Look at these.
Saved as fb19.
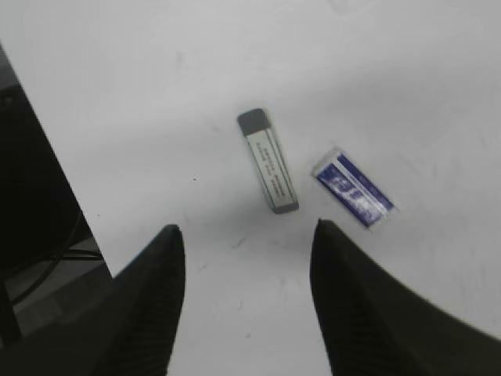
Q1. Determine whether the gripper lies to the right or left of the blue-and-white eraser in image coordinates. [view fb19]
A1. left

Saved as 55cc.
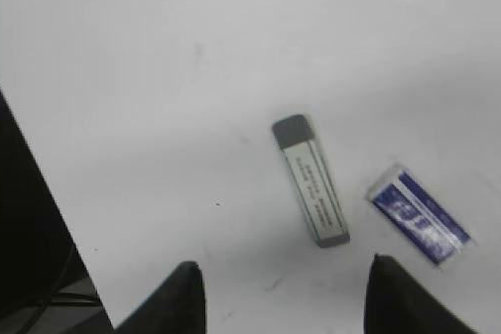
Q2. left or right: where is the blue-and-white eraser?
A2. right

